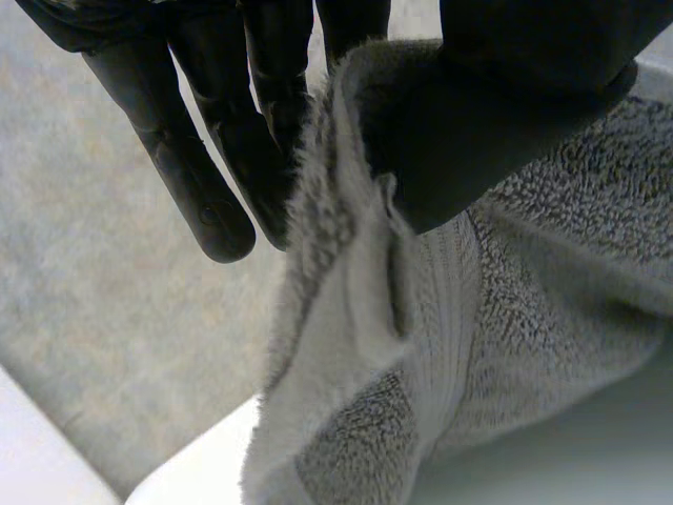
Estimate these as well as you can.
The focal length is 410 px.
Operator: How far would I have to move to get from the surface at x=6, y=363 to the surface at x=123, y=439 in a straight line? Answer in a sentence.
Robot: The Euclidean distance from the surface at x=6, y=363 to the surface at x=123, y=439 measures 19.2 cm.
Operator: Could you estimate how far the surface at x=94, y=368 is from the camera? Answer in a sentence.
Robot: In camera coordinates, the surface at x=94, y=368 has a depth of 59.8 cm.
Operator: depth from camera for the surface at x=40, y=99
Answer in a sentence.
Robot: Measured from the camera, the surface at x=40, y=99 is 56.3 cm away.
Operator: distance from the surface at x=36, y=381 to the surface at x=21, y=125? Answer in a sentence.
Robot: The surface at x=36, y=381 and the surface at x=21, y=125 sit about 35.6 cm from each other.
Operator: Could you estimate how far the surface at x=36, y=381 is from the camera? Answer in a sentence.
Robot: In this image, the depth of the surface at x=36, y=381 is roughly 57.8 cm.
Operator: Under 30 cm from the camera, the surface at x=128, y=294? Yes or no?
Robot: no
